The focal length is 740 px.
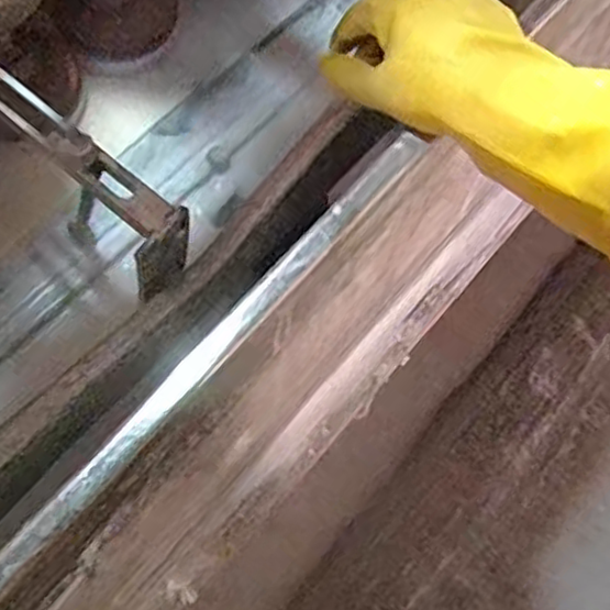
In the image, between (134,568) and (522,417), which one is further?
(522,417)

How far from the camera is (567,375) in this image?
130.8cm

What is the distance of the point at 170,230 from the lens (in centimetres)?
50.2

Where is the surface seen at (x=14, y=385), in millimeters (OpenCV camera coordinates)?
(-259, 71, 642)

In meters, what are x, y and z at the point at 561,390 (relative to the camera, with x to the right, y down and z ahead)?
(0.446, 0.150, 1.303)

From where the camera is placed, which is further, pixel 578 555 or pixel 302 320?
pixel 578 555

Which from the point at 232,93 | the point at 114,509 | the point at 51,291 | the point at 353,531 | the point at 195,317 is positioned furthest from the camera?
the point at 353,531

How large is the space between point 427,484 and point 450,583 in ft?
0.542

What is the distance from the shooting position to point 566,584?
1.232 m

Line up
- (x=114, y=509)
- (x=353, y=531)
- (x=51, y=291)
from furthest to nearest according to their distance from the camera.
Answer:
(x=353, y=531) → (x=51, y=291) → (x=114, y=509)

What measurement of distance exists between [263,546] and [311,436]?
1.369 feet

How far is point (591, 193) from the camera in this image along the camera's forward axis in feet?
1.231

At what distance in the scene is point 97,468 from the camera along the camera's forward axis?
1.172 ft

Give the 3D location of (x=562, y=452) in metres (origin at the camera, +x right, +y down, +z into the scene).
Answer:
(0.448, 0.258, 1.297)

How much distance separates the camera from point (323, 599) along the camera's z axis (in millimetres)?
1165

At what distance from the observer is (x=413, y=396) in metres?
1.277

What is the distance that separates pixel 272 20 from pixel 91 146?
356 millimetres

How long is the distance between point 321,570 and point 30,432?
2.708 feet

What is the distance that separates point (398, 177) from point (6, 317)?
37.9 cm

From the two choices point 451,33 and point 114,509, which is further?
point 451,33

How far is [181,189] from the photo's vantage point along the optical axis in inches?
27.79

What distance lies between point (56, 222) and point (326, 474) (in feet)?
2.362

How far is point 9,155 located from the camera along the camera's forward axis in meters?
0.646
